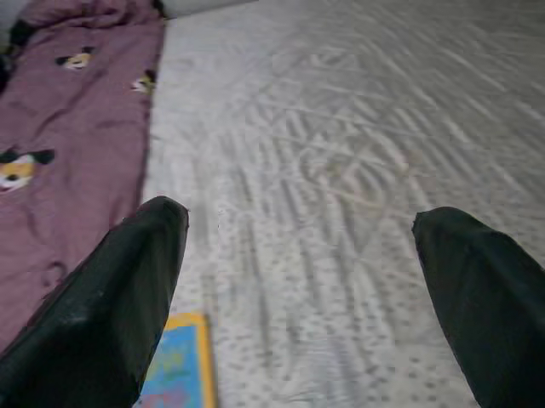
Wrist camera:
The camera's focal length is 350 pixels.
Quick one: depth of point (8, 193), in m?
Approximately 0.661 metres
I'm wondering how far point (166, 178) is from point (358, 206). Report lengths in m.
Approximately 0.353 metres
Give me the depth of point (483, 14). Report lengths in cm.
Approximately 94.9 centimetres
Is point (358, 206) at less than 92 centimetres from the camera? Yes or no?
Yes
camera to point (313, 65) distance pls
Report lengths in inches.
Approximately 33.8 inches
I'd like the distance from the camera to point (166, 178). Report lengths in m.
Approximately 0.648 metres
